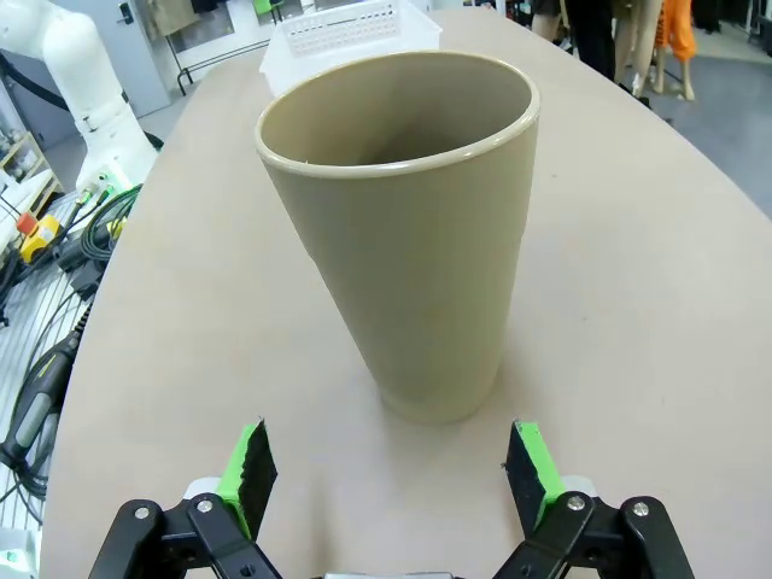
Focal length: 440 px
Do you know how wide the cup is, in millimetres? Digits only.
Answer:
73
For this image, determine the depth of the basket. [millimetres] Digits only.
Answer:
624
distance camera the table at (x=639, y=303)
[millimetres] Digits only.
Answer:
242
